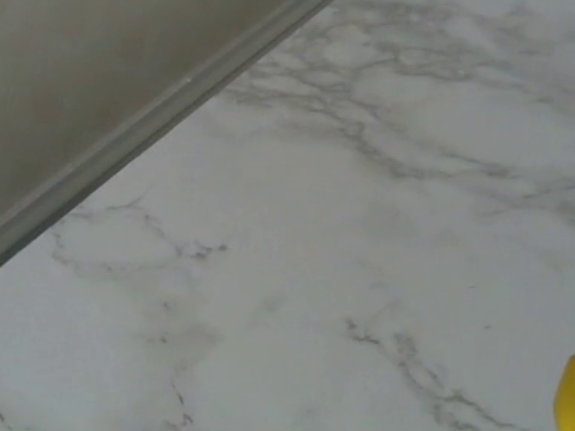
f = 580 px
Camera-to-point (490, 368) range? 213 millimeters
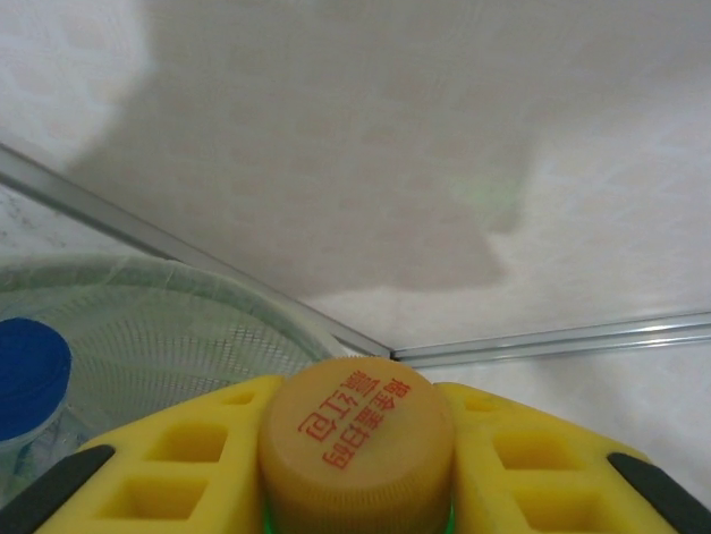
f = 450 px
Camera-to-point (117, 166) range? 374 millimeters
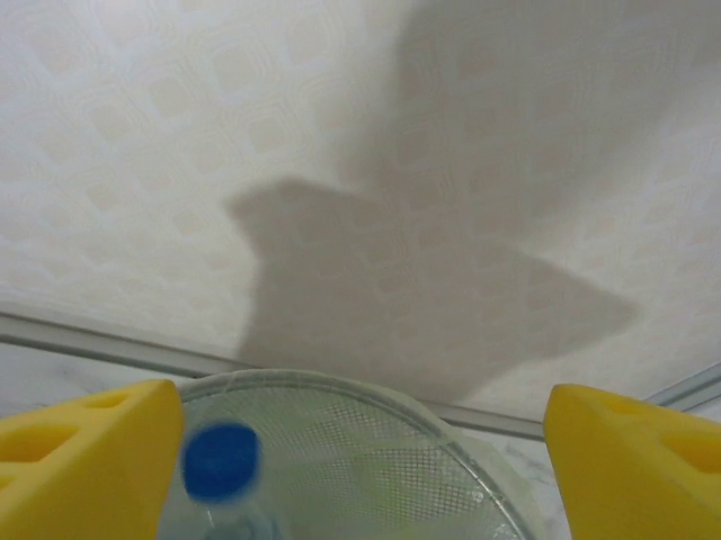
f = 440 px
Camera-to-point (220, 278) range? 413 millimeters
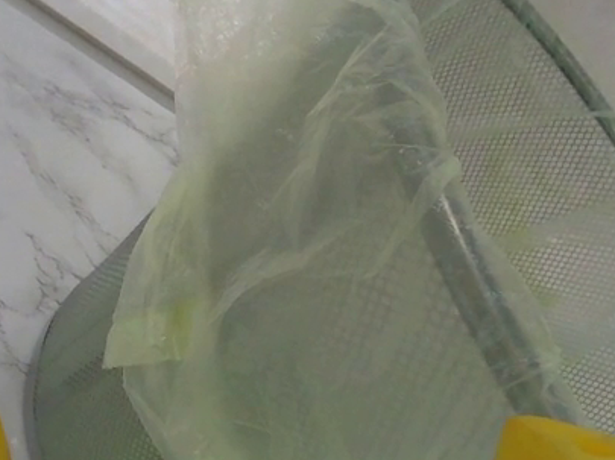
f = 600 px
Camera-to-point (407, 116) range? 133 millimeters
